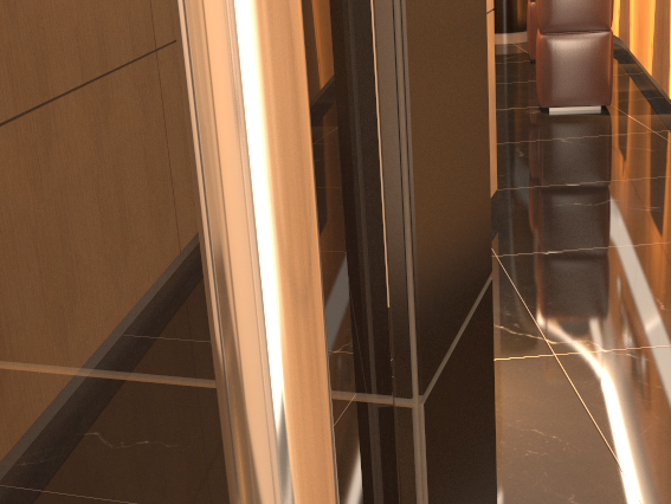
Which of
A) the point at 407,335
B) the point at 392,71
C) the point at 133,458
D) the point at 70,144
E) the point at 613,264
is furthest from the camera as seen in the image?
the point at 613,264

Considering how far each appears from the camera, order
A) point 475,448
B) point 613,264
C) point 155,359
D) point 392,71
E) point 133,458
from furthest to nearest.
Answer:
1. point 613,264
2. point 475,448
3. point 392,71
4. point 155,359
5. point 133,458

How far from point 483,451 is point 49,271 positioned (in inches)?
49.1

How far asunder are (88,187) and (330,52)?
17.9 inches

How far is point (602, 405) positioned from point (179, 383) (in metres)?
2.83

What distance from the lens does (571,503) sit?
2576 mm

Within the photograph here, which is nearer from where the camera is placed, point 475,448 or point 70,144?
point 70,144

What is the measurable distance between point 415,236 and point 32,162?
81 centimetres

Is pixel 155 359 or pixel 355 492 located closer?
pixel 155 359

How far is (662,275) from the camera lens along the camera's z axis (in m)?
4.00

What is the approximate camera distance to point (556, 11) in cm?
674

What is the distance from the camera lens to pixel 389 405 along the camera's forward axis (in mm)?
1065

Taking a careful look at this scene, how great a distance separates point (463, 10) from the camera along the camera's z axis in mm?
1218

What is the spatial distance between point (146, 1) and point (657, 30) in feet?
23.9

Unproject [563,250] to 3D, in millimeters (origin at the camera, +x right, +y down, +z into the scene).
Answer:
(949, -7, 4355)

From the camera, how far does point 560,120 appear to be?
6.75 meters

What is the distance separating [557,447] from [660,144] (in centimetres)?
354

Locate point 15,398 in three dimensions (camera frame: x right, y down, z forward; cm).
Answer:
(-8, 3, 25)

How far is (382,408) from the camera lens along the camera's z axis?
3.29 feet

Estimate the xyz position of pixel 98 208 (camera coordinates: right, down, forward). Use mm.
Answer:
(-68, -12, 303)

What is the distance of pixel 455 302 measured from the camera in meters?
1.24

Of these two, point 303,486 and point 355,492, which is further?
point 355,492

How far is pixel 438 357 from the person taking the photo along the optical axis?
1174 millimetres
